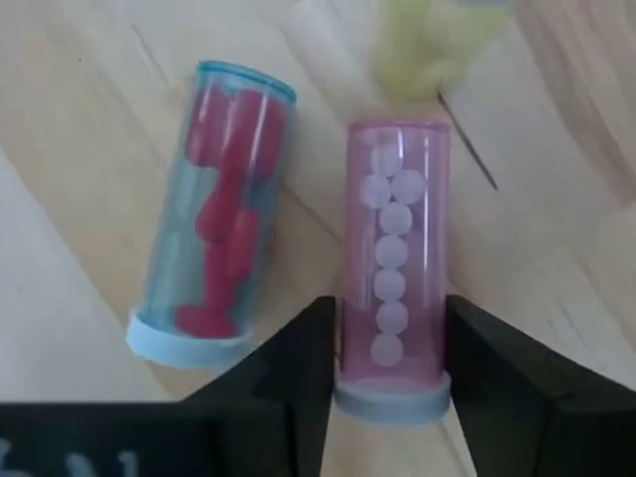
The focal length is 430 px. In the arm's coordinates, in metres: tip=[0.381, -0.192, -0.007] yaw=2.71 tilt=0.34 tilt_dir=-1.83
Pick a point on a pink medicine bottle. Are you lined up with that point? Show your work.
Pink medicine bottle: pixel (394, 251)
Going straight down, the gripper lands at: (387, 314)
Gap right in the picture ≈ 0.000 m
Gap up in the picture ≈ 0.017 m
Picture right, in the arm's axes = (cos(yaw), sin(yaw)) = (cos(2.71), sin(2.71)) = (-0.908, 0.418)
Picture up, in the arm's axes = (-sin(yaw), cos(yaw)) = (-0.418, -0.908)
Move = gap right × picture right + gap up × picture up = 0.000 × (-0.908, 0.418) + 0.017 × (-0.418, -0.908) = (-0.007, -0.015) m
Goal = tip + move = (0.381, -0.192) + (-0.007, -0.015) = (0.374, -0.207) m
Distance to move = √((-0.007)² + (-0.015)²) = 0.017 m
Lined up (within 0.02 m)? 0.017 < 0.02, so yes
